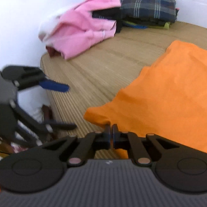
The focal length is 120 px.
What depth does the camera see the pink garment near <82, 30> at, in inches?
18.4 in, roughly.
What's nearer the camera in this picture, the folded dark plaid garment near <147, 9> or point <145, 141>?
That would be point <145, 141>.
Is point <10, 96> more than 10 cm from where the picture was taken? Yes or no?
Yes.
